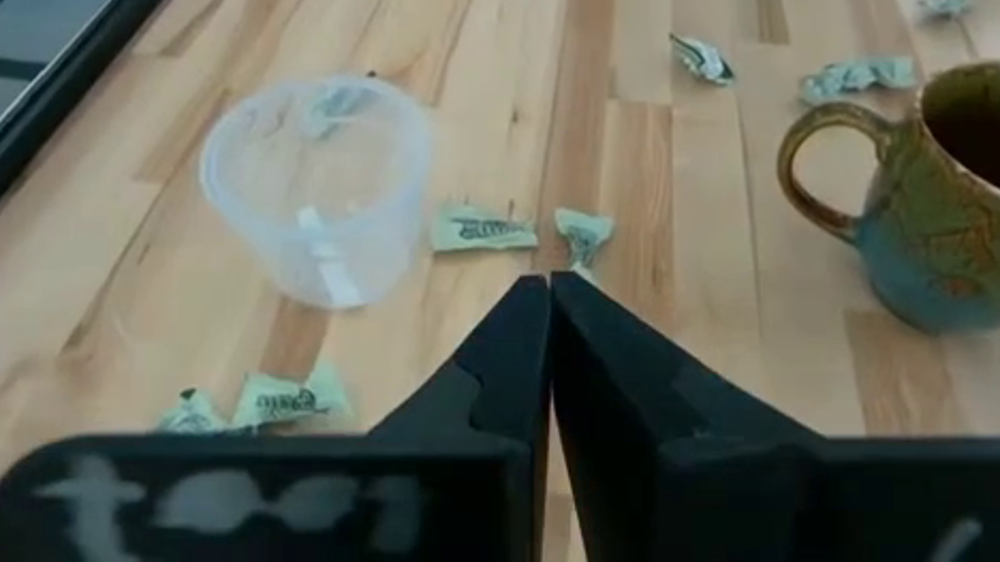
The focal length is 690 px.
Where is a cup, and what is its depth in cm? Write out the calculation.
Position in the image: (319, 148)
Endpoints: (316, 82), (316, 304)
Size in the image = 304 - 82 = 222 px
Real size: about 11.1 cm
Depth = focal length * real size / size in the image = 690 * 11.1 / 222 = 34.5 cm
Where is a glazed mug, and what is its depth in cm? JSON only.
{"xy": [979, 189], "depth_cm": 26.9}
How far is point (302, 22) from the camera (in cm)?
52.8
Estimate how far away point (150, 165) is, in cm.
42.8
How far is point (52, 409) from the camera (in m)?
0.32
